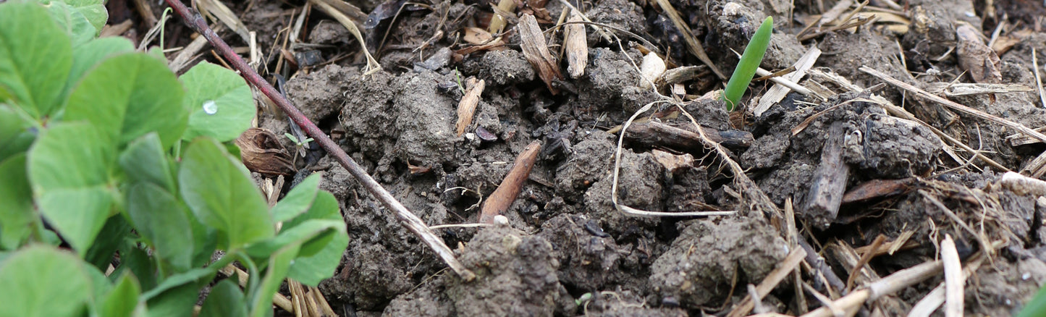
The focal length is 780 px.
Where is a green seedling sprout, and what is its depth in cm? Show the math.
Position in the image: (748, 65)
Edges: (726, 110), (772, 17)
Size in pixels = sqrt((772 - 726)**2 + (110 - 17)**2) = 104 px
Physical size ~ 3.0 cm
Depth = focal length * physical size / size in pixels = 780 * 3.0 / 104 = 22.5 cm
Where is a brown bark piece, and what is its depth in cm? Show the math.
Position in the image: (684, 137)
Edges: (625, 134), (752, 140)
Size in pixels = sqrt((752 - 625)**2 + (140 - 134)**2) = 127 px
Physical size ~ 3.6 cm
Depth = focal length * physical size / size in pixels = 780 * 3.6 / 127 = 22.1 cm
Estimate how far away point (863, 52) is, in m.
0.261
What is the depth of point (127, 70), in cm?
14.3
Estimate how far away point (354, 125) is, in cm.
24.1
